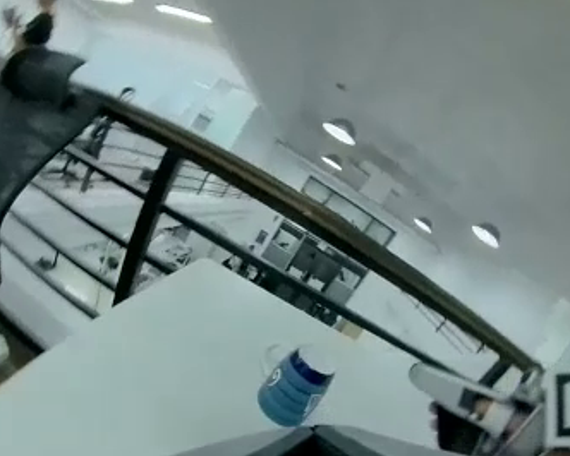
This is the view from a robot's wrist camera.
Point to the cup. Not visible? Then just say "none".
Answer:
(294, 383)
What's the z-distance of the spot at (402, 412) from the camera? Roughly is fine.
Answer:
0.42 metres, roughly.
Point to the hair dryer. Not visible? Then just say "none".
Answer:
none
